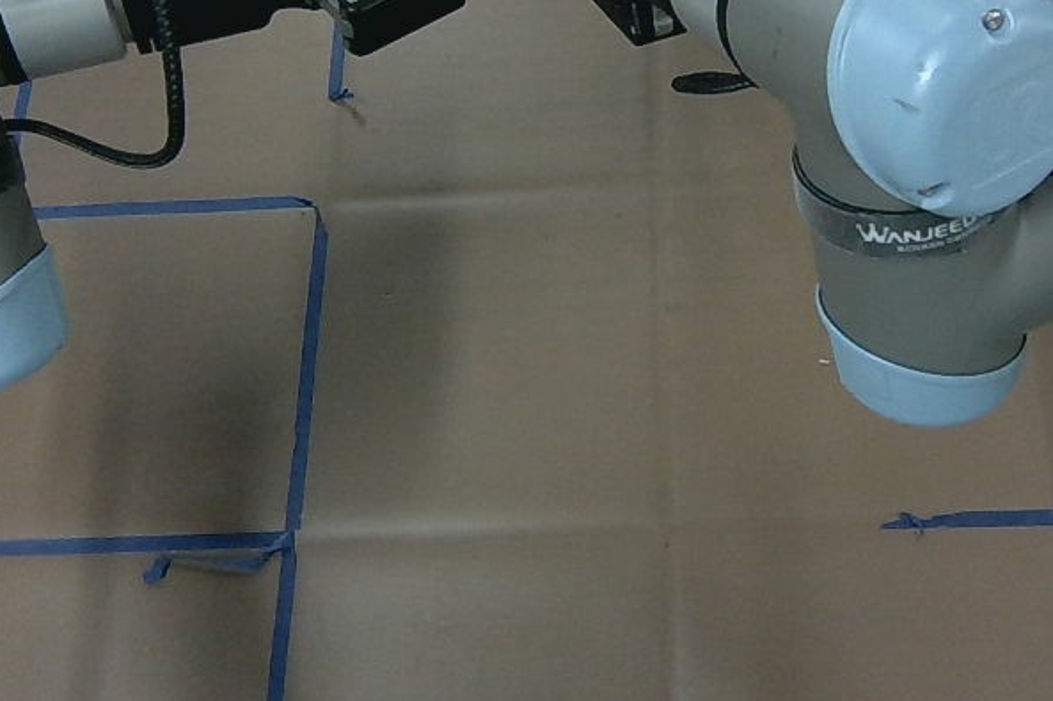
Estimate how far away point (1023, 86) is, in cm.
36.7
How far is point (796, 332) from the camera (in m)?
0.837
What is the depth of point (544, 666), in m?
0.756
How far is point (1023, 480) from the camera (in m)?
0.788
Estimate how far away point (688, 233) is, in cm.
86.9
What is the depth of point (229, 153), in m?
0.915
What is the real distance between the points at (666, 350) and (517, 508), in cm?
14.2
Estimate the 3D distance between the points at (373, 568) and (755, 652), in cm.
24.5
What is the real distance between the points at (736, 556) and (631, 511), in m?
0.072
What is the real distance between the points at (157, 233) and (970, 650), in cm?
61.8
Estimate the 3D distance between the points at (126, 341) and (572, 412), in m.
0.317
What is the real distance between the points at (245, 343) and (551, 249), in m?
0.220
